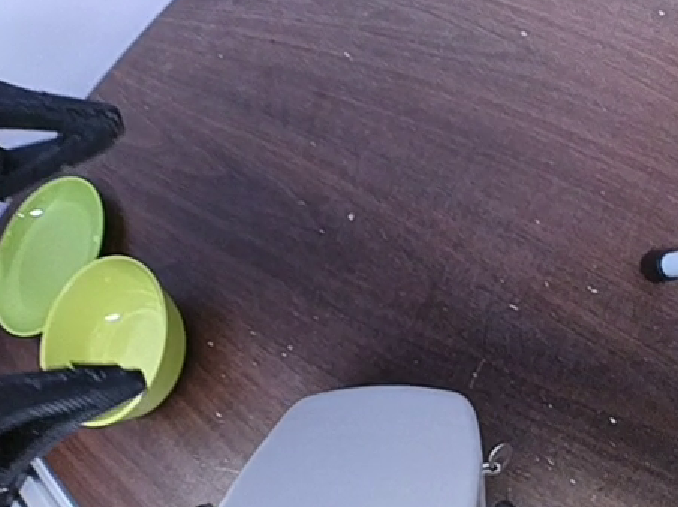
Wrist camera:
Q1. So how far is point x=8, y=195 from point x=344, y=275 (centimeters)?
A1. ~20.3 centimeters

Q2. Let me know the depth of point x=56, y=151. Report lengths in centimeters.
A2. ~16.9 centimeters

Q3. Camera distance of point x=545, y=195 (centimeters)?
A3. ~29.9 centimeters

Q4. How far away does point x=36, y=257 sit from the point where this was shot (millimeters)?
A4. ~416 millimeters

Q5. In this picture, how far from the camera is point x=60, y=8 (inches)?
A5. ~18.7 inches

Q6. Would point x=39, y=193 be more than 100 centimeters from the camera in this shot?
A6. no

